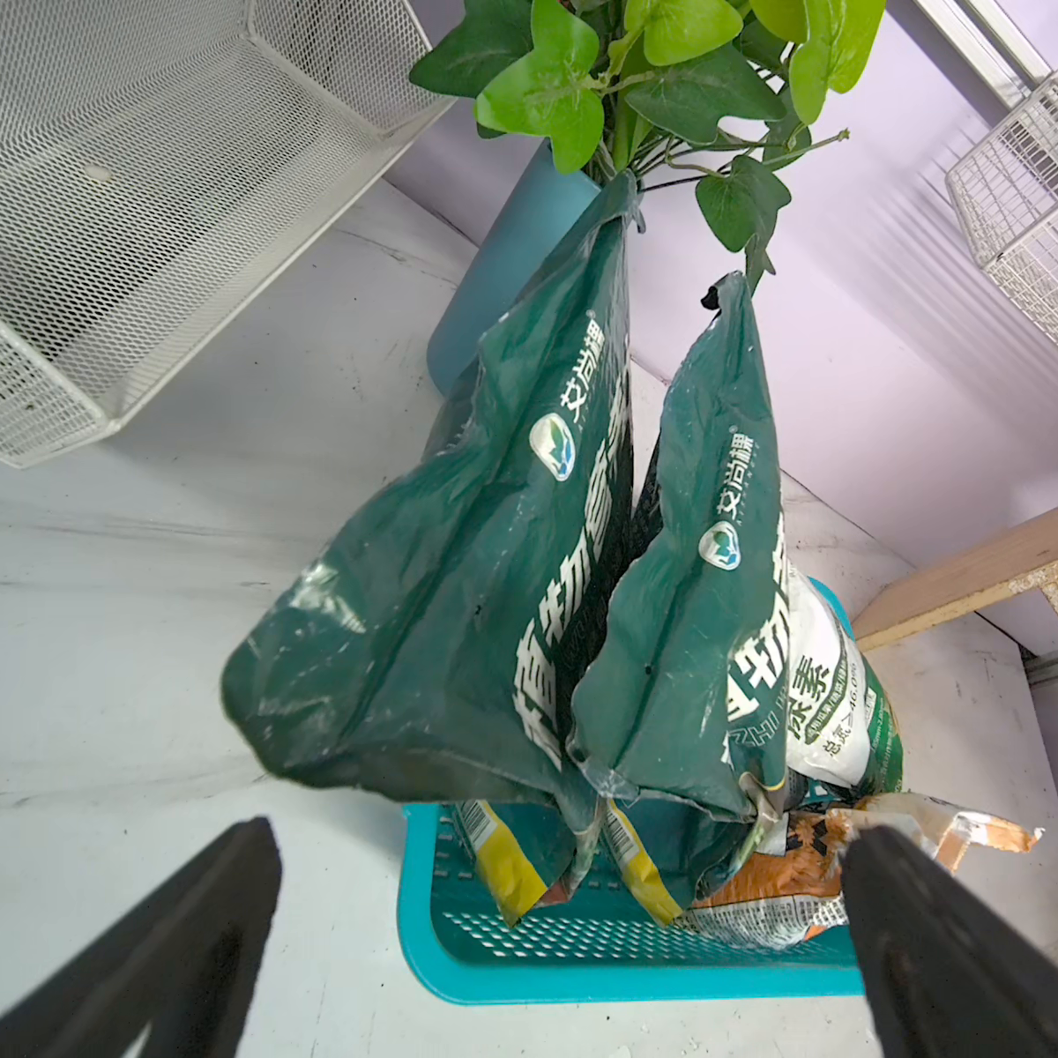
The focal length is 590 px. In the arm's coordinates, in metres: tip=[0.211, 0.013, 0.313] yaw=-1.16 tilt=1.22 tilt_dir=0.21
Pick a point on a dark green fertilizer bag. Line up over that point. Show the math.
Dark green fertilizer bag: at (399, 681)
Going straight down, the gripper lands at: (297, 988)
Gap right in the image ≈ -0.029 m (measured in the arm's xy plane; from this camera angle, the point appears right of the landing spot)
Gap up in the image ≈ 0.028 m
Image right, in the arm's axes = (cos(yaw), sin(yaw)) = (cos(-1.16), sin(-1.16)) = (0.399, -0.917)
Image up, in the arm's axes = (-sin(yaw), cos(yaw)) = (0.917, 0.399)
Move = gap right * image right + gap up * image up = -0.029 * (0.399, -0.917) + 0.028 * (0.917, 0.399) = (0.014, 0.038) m
Goal = tip + move = (0.211, 0.013) + (0.014, 0.038) = (0.225, 0.051) m
Distance to move = sqrt(0.014^2 + 0.038^2) = 0.040 m
Lined up to begin with (within 0.02 m)? 0.040 >= 0.02, so no
